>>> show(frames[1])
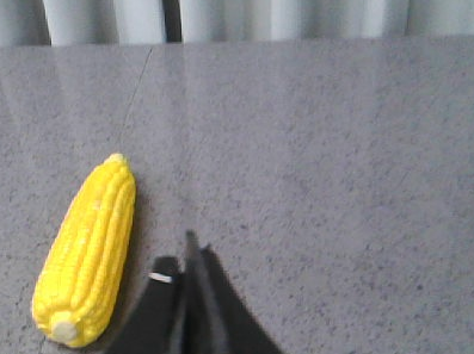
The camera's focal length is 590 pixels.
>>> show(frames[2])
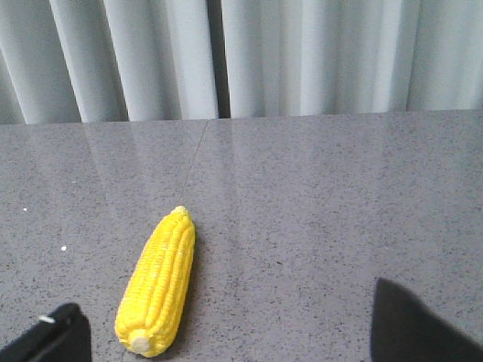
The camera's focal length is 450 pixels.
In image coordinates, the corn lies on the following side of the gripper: left.
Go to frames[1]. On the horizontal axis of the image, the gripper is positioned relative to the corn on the right.
